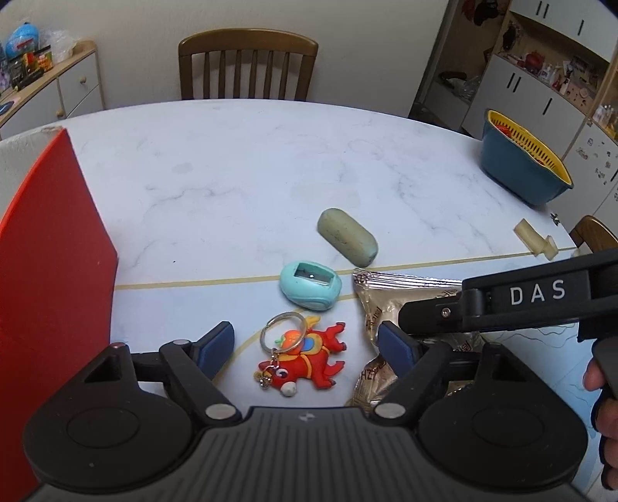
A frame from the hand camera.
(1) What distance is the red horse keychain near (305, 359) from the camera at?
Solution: 153 millimeters
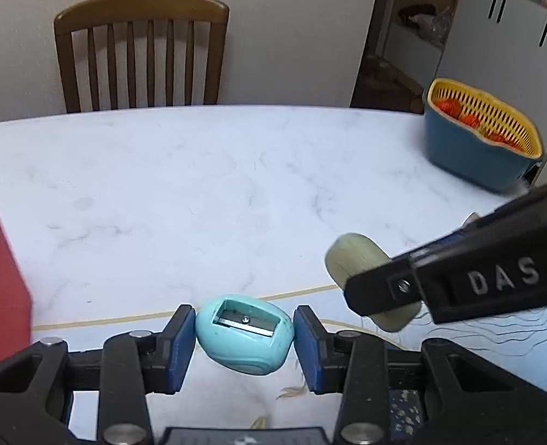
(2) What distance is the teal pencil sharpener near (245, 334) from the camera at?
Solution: 145 millimeters
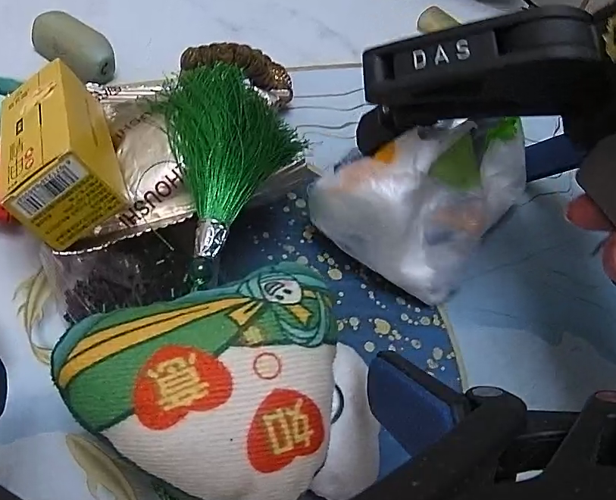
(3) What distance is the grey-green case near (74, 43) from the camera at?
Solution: 244 millimeters
